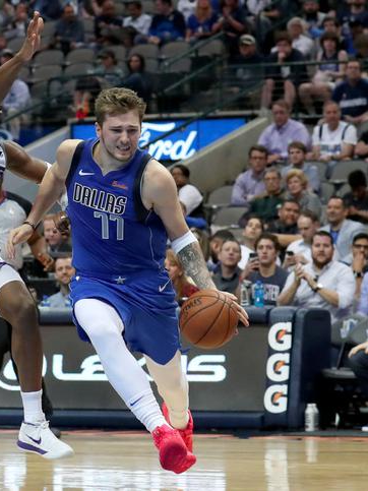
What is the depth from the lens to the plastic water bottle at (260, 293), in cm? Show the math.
Edge pixels: (259, 280), (259, 307)
Real size across the line of sight ≈ 22.5 cm
Size in pixels = 307 − 280 = 27 px
Focal length ≈ 1290 px
Distance from the camera = focal length × real size ÷ size in pixels = 1290 × 22.5 ÷ 27 = 1075.0 cm
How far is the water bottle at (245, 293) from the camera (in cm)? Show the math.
Edge pixels: (245, 280), (246, 306)
Real size across the line of sight ≈ 23.2 cm
Size in pixels = √((246 − 245)² + (306 − 280)²) = 26 px
Distance from the camera = focal length × real size ÷ size in pixels = 1290 × 23.2 ÷ 26 = 1151.1 cm
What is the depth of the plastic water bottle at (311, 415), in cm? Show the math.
Edge pixels: (311, 402), (311, 432)
Real size across the line of sight ≈ 23.6 cm
Size in pixels = 432 − 402 = 30 px
Distance from the camera = focal length × real size ÷ size in pixels = 1290 × 23.6 ÷ 30 = 1014.8 cm
